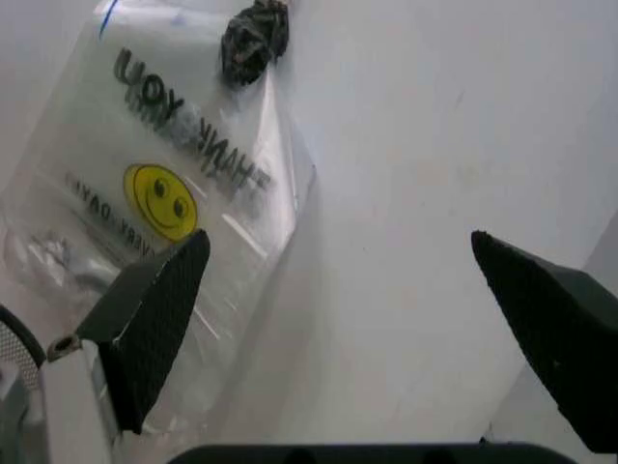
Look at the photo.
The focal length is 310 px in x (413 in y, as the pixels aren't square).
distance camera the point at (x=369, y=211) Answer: Approx. 17.8in.
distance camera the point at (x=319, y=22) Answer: Approx. 17.4in.
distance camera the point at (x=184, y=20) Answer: Approx. 16.5in.
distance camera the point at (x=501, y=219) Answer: Approx. 17.5in.
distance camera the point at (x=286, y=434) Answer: Approx. 18.8in.
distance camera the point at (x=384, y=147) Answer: Approx. 17.5in.
